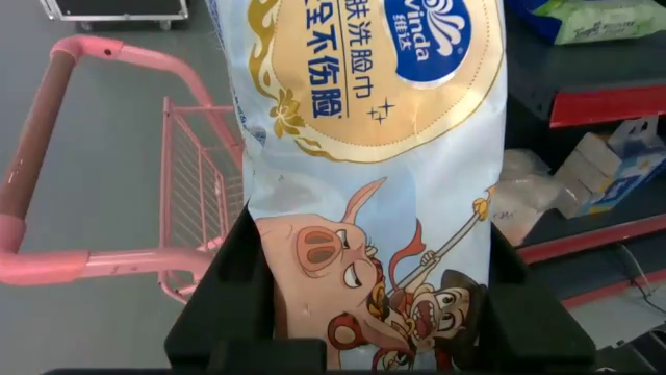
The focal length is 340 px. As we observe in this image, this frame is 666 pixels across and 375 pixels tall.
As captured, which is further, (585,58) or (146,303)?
(146,303)

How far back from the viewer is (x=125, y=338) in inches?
42.43

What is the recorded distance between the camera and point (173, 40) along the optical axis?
219.3cm

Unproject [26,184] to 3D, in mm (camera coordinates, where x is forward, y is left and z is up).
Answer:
(363, 321, 9)

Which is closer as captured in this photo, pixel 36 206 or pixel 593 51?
pixel 593 51

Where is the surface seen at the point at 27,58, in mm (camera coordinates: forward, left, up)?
(1951, 1717, 761)

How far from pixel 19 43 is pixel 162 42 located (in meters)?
0.785

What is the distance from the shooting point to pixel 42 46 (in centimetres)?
203.4

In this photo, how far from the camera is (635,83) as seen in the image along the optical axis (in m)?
0.438

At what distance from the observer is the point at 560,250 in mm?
808

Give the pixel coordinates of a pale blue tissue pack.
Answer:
(363, 156)

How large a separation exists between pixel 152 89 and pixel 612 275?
2214 millimetres

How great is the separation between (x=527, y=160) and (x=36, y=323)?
144.9cm

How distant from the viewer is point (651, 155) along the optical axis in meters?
0.728

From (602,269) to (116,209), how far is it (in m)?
1.858

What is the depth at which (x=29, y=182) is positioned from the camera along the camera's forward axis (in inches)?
14.46

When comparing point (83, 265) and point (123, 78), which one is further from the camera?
point (123, 78)

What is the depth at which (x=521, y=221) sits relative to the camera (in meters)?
0.695
